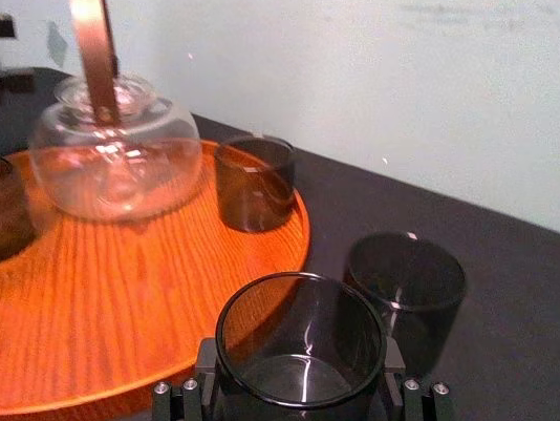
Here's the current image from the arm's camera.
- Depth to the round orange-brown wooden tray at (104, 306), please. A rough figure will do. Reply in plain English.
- The distance from the camera to the round orange-brown wooden tray at (104, 306) comes out to 0.27 m.
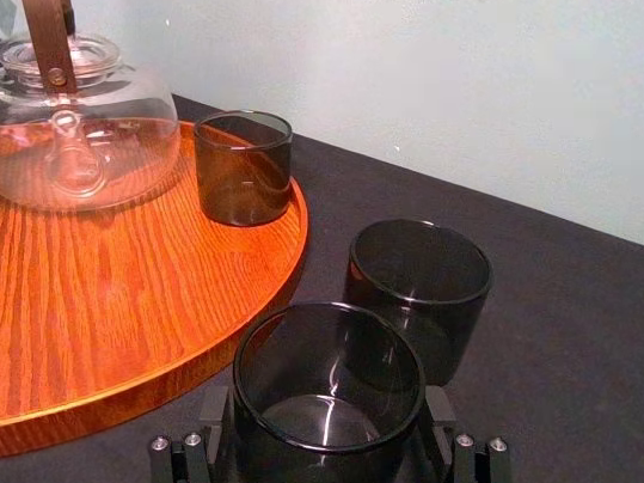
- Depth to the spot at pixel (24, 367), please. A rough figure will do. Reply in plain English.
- The distance from the camera to the spot at pixel (24, 367) comes out to 0.21 m.
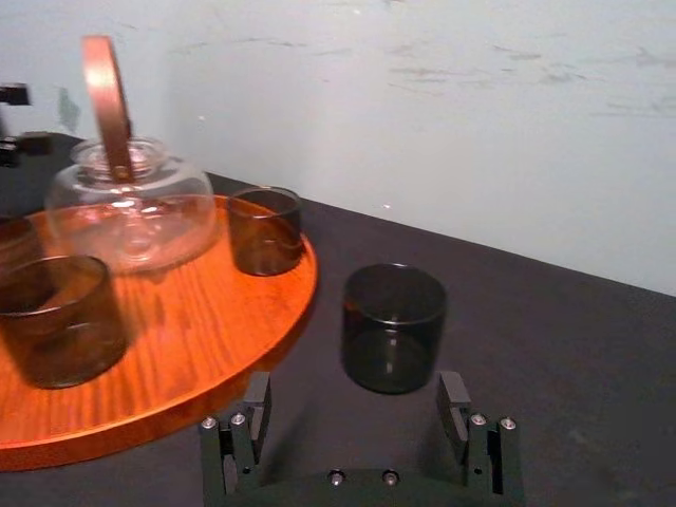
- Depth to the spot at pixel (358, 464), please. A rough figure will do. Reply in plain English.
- The distance from the camera to the spot at pixel (358, 464) comes out to 0.22 m.
